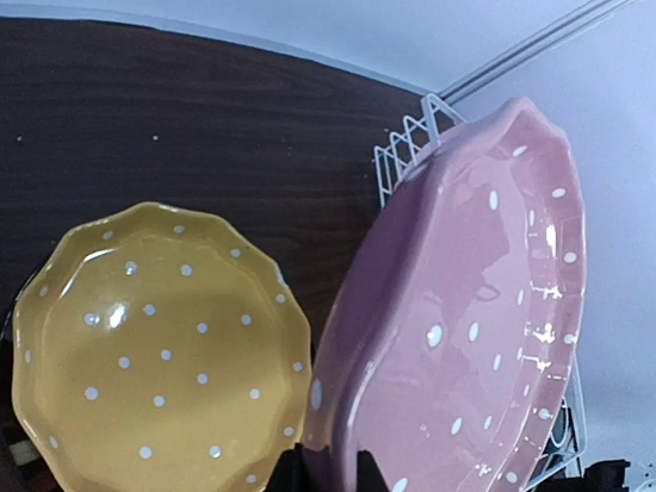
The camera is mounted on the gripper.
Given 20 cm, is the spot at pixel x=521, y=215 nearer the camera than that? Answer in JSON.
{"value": true}

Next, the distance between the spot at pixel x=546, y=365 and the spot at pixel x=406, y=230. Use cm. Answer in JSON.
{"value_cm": 16.7}

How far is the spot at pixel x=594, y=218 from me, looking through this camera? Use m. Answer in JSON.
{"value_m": 0.630}

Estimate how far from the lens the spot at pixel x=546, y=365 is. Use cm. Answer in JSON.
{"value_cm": 18.9}

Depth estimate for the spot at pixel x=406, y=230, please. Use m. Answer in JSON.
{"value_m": 0.076}

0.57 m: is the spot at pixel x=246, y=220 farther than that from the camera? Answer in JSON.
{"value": false}

